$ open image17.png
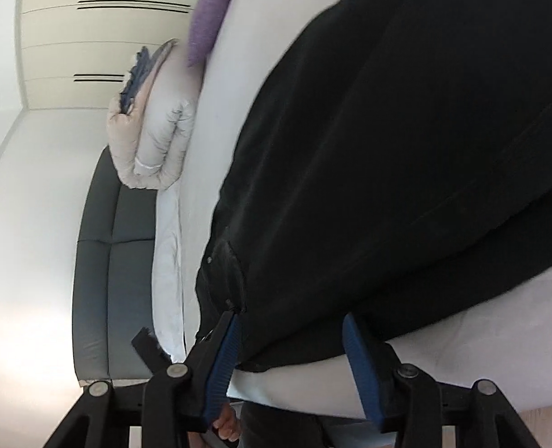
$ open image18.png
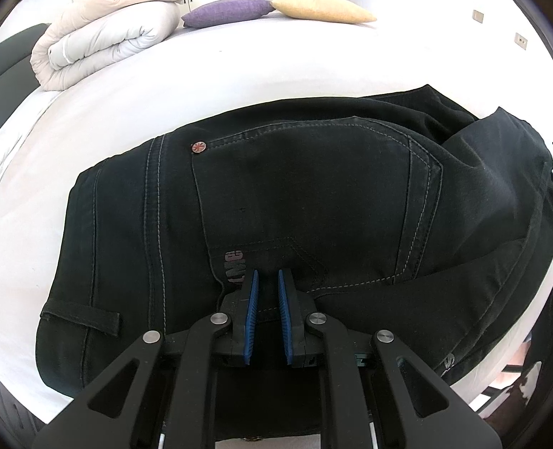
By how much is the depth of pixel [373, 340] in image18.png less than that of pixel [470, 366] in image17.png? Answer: 22 mm
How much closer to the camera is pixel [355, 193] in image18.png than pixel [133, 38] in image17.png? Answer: 1808 mm
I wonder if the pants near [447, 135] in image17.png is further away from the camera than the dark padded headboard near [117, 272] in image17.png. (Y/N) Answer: N
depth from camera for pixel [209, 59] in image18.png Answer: 321 mm
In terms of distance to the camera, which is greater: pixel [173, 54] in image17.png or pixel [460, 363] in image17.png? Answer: pixel [173, 54] in image17.png
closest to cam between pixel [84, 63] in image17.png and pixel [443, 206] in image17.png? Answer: pixel [443, 206] in image17.png
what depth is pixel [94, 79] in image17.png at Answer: 2103 mm
